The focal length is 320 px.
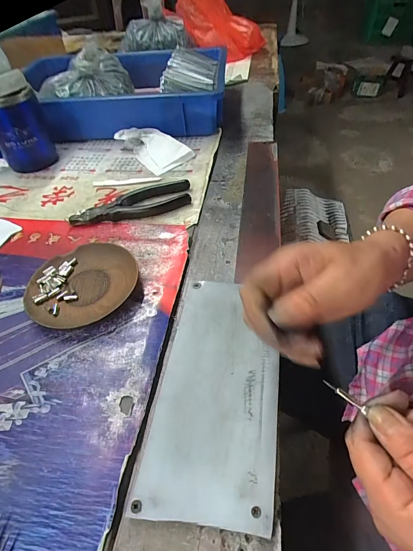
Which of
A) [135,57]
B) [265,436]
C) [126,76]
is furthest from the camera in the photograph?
[135,57]

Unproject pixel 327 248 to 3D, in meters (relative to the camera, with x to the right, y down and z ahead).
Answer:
(0.087, -0.019, 0.230)

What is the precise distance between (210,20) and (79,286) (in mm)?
825

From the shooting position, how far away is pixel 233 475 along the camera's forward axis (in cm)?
21.6

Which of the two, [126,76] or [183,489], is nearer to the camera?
[183,489]

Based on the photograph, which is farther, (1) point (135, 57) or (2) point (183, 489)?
(1) point (135, 57)

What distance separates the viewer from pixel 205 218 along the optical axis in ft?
1.362

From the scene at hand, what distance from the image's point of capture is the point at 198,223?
0.410 metres

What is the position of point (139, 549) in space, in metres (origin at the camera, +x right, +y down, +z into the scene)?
(-0.042, 0.172, 0.200)

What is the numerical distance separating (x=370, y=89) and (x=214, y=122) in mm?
2208

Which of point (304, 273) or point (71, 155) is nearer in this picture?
point (304, 273)

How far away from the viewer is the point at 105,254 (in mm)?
367

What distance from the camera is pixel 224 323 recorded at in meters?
0.295

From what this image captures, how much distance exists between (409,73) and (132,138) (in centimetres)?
246.3

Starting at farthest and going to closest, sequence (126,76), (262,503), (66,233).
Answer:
(126,76)
(66,233)
(262,503)

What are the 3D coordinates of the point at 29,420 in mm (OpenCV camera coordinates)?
(-143, 118, 257)

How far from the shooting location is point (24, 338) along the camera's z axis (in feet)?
1.016

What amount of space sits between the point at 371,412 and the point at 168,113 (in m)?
0.523

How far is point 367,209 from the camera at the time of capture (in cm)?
142.2

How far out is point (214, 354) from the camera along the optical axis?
0.276m

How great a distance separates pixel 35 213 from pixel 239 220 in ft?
0.936

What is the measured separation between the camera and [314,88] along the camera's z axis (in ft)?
7.291

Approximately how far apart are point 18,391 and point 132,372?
0.325 ft
